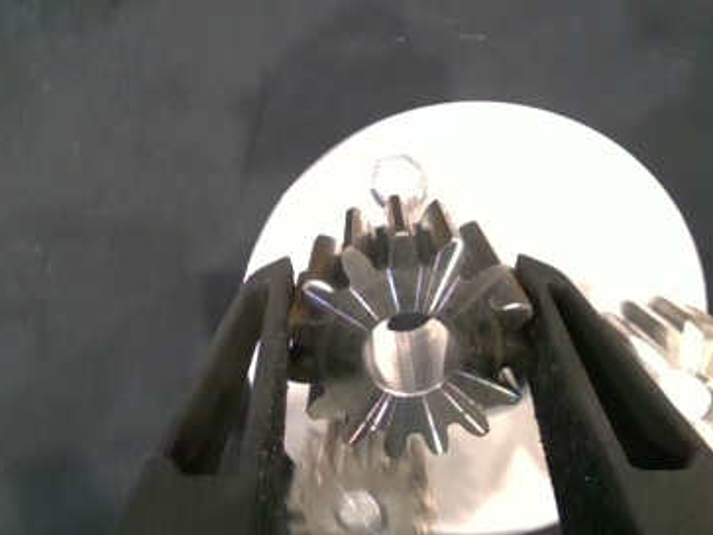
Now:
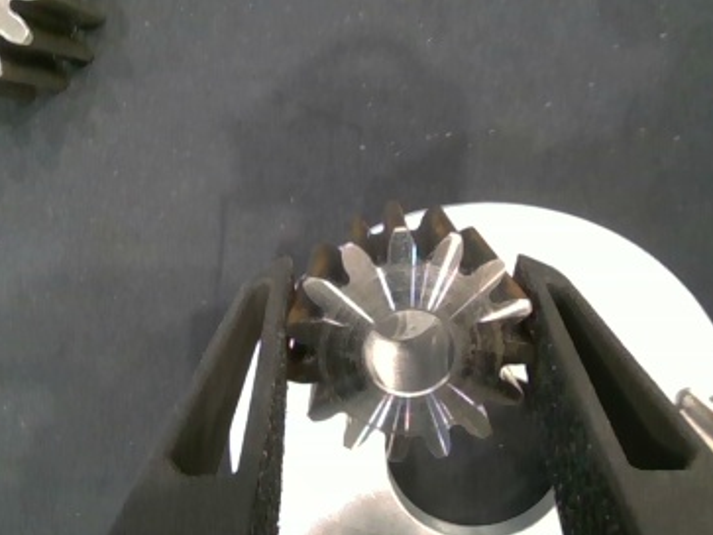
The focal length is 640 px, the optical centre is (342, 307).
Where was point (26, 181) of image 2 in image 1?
[83, 33]
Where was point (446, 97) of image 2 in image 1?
[483, 0]
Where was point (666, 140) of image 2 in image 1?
[674, 66]
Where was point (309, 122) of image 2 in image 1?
[354, 9]
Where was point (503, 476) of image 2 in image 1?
hidden
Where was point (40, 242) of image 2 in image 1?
[88, 94]
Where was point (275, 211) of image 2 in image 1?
[312, 89]
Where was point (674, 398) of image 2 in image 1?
[649, 304]
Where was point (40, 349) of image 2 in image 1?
[75, 196]
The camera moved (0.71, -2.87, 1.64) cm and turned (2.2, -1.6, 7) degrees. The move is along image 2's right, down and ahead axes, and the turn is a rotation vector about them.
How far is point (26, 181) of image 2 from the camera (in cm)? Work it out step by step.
Match in image 1: (83, 33)
Lens distortion: small
Without the rotation = (83, 33) rotated by (-2.2, 1.6, -7) degrees = (78, 96)
Shift in y = 96 - 181 = -85 px
Pixels from centre = 96 - 307 = -211 px
Depth = (focal length * move down - pixels from centre * move ahead) / shift = (640 * (-2.87) - (-211) * 1.64) / (-85) = (-1836.8 - (-346.04)) / (-85) = -1490.76 / (-85) = 17.5 cm
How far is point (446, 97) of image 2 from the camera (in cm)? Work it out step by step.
Match in image 1: (483, 0)
Lens distortion: small
Without the rotation = (483, 0) rotated by (-2.2, 1.6, -7) degrees = (462, 12)
Shift in y = 12 - 97 = -85 px
Pixels from centre = 12 - 307 = -295 px
Depth = (focal length * move down - pixels from centre * move ahead) / shift = (640 * (-2.87) - (-295) * 1.64) / (-85) = (-1836.8 - (-483.8)) / (-85) = -1353 / (-85) = 15.9 cm
